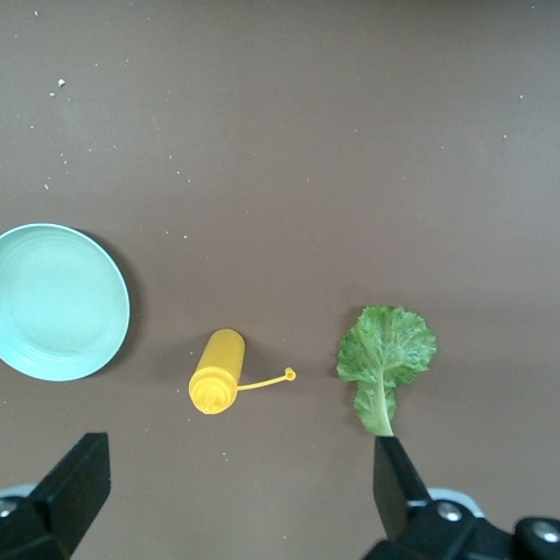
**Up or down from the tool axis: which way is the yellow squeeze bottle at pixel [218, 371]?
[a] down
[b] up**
a

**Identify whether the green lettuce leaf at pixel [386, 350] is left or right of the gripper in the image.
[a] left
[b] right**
b

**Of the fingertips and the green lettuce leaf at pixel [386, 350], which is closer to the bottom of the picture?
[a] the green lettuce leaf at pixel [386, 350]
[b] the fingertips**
b

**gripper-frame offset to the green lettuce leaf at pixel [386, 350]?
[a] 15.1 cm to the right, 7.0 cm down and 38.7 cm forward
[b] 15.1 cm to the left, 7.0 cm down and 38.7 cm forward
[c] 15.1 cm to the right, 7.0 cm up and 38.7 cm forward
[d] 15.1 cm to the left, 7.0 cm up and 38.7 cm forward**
a

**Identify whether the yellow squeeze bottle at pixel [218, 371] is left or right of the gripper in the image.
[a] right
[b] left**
b

